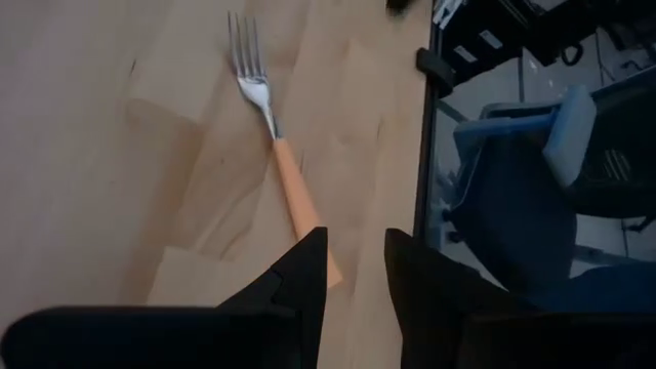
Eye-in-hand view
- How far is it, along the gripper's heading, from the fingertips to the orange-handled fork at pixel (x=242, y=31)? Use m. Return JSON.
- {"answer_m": 0.174}
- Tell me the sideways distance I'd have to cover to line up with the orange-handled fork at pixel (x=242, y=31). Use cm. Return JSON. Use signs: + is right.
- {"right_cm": -7.6}
